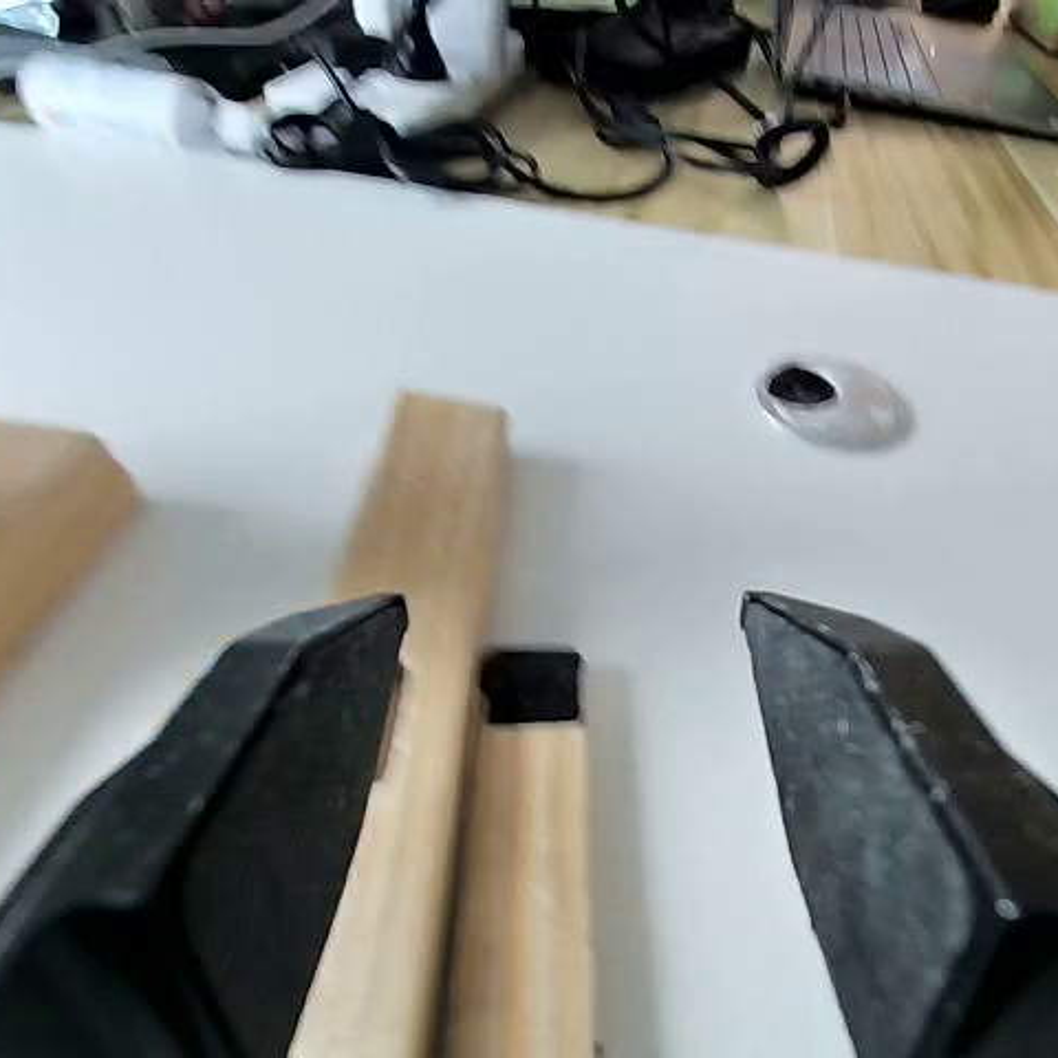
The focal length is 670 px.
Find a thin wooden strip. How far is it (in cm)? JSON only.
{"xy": [519, 970], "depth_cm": 11.6}
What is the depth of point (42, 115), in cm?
34.7
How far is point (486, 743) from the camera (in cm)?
14.2
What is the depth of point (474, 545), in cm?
16.5
